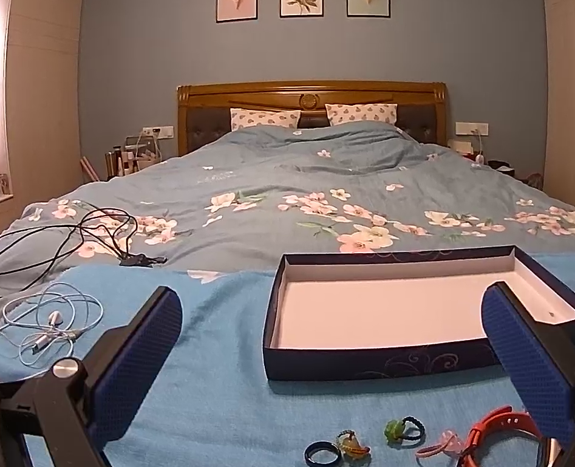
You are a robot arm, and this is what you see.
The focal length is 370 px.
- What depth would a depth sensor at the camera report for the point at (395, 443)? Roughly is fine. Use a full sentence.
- From the viewpoint of this photo, the point at (395, 443) is 21 cm away.
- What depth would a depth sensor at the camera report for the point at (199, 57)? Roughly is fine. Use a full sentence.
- From the viewpoint of this photo, the point at (199, 57) is 234 cm away.
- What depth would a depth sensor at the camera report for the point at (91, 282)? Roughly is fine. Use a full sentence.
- From the viewpoint of this photo, the point at (91, 282) is 43 cm away.
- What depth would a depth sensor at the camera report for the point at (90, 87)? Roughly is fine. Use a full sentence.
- From the viewpoint of this photo, the point at (90, 87) is 249 cm away.
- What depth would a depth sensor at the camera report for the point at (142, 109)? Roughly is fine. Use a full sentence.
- From the viewpoint of this photo, the point at (142, 109) is 251 cm away.
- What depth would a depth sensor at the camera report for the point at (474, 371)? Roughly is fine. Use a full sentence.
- From the viewpoint of this photo, the point at (474, 371) is 26 cm away.
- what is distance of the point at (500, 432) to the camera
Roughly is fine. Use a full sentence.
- The estimated depth of the point at (500, 432) from the camera is 20 cm.
